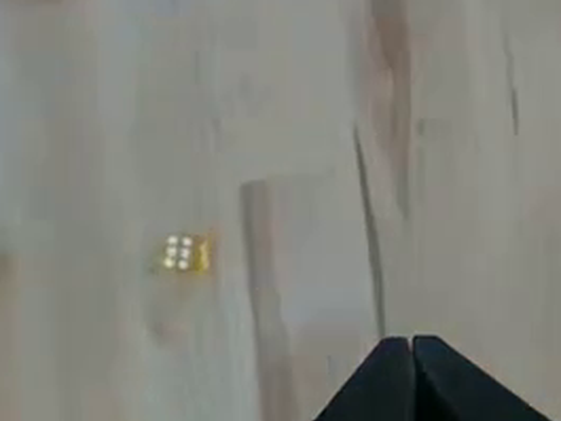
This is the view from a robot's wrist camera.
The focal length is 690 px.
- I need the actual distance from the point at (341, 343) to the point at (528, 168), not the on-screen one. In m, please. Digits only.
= 0.09
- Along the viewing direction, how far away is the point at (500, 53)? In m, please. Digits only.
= 0.24
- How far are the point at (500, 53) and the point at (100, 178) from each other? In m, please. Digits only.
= 0.15
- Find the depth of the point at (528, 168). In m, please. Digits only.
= 0.23
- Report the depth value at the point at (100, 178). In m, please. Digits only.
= 0.26
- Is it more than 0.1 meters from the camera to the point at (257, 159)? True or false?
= True
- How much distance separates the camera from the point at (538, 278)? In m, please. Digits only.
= 0.22
